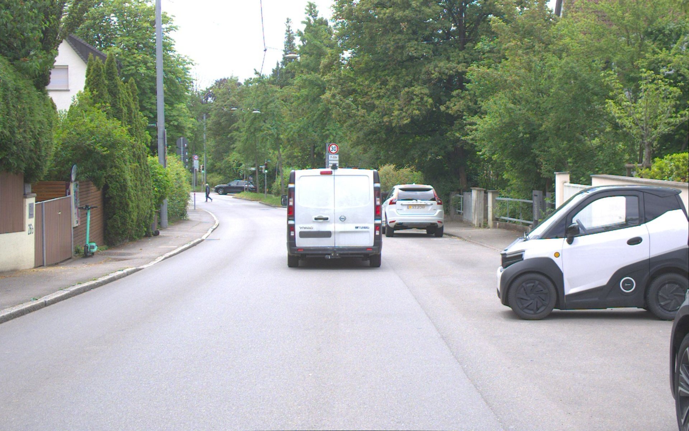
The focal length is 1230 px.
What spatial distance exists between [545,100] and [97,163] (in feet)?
42.9

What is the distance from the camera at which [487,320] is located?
14.5 meters

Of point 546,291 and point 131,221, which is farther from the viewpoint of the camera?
point 131,221

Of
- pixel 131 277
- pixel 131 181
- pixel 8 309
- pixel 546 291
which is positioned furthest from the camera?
pixel 131 181

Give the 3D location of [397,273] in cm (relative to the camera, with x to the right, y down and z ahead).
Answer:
(101, 114, 2248)

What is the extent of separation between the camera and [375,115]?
49.9 metres

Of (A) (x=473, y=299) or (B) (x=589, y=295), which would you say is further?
(A) (x=473, y=299)

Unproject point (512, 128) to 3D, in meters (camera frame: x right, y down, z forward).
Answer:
(4.92, -2.36, 35.46)

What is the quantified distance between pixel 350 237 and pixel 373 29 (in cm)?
3186

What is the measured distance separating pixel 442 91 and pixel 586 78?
1538 centimetres

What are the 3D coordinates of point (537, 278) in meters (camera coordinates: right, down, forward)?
(2.26, 0.78, 14.26)

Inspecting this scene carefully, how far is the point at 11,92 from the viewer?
61.8ft

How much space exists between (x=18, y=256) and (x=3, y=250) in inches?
42.2

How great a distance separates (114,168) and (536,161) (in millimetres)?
12878

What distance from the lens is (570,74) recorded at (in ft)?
108

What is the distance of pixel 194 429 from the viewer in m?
7.96

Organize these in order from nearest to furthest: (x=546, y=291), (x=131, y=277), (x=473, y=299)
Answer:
(x=546, y=291)
(x=473, y=299)
(x=131, y=277)

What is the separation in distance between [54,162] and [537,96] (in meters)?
17.5

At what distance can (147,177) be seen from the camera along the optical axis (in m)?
36.4

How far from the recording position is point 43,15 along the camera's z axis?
2099cm

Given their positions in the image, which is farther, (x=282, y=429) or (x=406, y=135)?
(x=406, y=135)

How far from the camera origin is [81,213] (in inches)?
1089

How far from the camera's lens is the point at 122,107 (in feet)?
101
